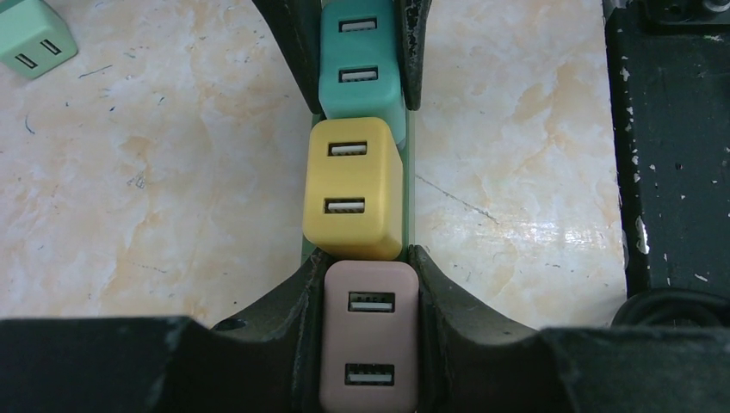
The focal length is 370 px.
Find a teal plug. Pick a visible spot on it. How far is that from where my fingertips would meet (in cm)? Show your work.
Where the fingertips would meet: at (371, 254), depth: about 14.9 cm
Teal plug: at (361, 94), depth: about 11.4 cm
Forward = object depth - fingertip depth = 11.4 - 14.9 = -3.5 cm
Right of the fingertips: about -0.3 cm
Down from the fingertips: about -5.4 cm
Straight-line distance = sqrt(forward^2 + right^2 + down^2) = sqrt((-3.5)^2 + (-0.3)^2 + (-5.4)^2) = 6.4 cm
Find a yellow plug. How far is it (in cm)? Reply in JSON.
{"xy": [353, 191], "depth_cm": 10.8}
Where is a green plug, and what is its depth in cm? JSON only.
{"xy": [36, 40], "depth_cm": 24.3}
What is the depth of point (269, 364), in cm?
5.8
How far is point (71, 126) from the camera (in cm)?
24.1
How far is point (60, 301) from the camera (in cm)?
20.0
